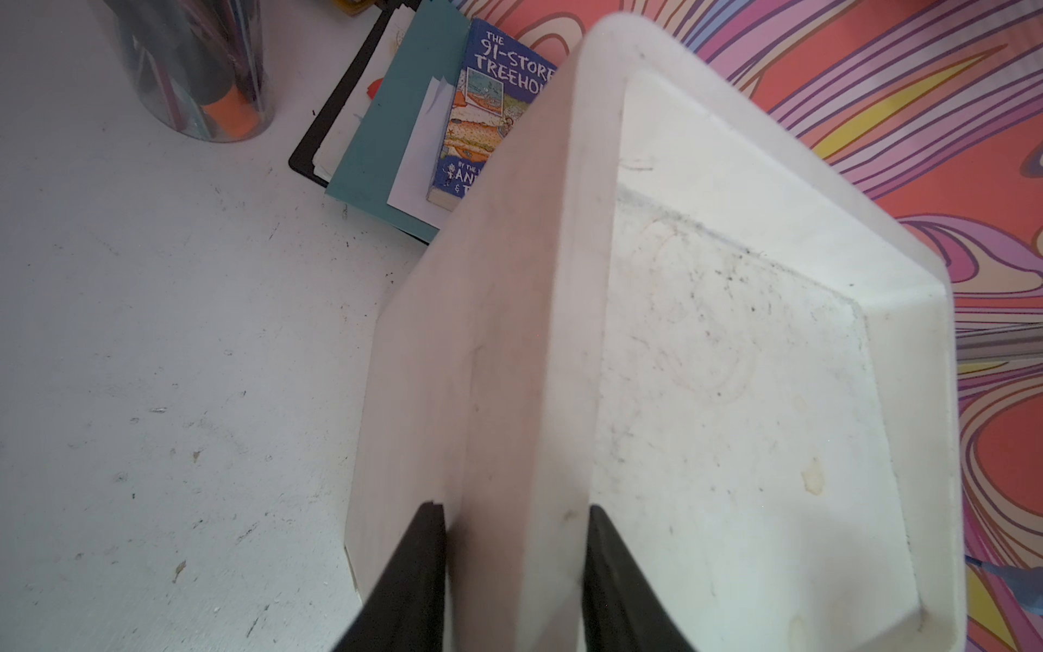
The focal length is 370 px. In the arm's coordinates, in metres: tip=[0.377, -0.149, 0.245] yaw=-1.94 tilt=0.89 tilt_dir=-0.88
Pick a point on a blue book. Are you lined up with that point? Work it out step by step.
Blue book: pixel (505, 73)
Going straight down, the gripper lands at: (370, 462)
Gap right in the image ≈ 0.083 m
Gap up in the image ≈ 0.348 m
Image right, in the arm's axes = (cos(yaw), sin(yaw)) = (cos(-1.94), sin(-1.94)) = (-0.361, -0.933)
Image up, in the arm's axes = (-sin(yaw), cos(yaw)) = (0.933, -0.361)
Move = gap right × image right + gap up × image up = 0.083 × (-0.361, -0.933) + 0.348 × (0.933, -0.361) = (0.295, -0.203) m
New position = tip + move = (0.377, -0.149) + (0.295, -0.203) = (0.672, -0.352) m
Distance to move = √(0.295² + (-0.203)²) = 0.358 m
Lined up (within 0.02 m)? 0.358 ≥ 0.02, so no
